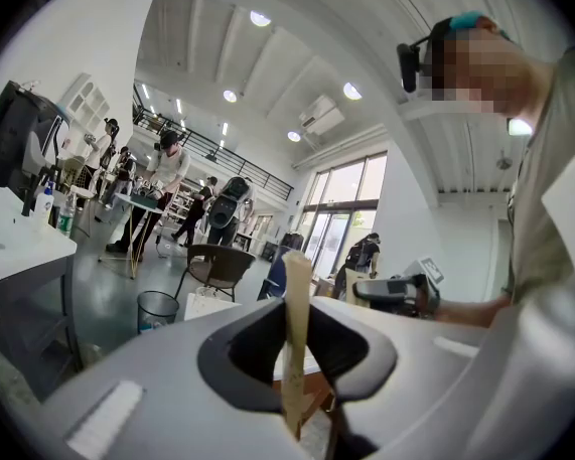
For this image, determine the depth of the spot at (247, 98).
4.59 m
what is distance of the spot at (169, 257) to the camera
1.92 m
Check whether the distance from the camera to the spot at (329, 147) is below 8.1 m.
Yes
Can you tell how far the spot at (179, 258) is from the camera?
2.07 m
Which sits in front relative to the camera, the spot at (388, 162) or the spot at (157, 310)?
The spot at (157, 310)
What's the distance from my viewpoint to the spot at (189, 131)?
4.51 m
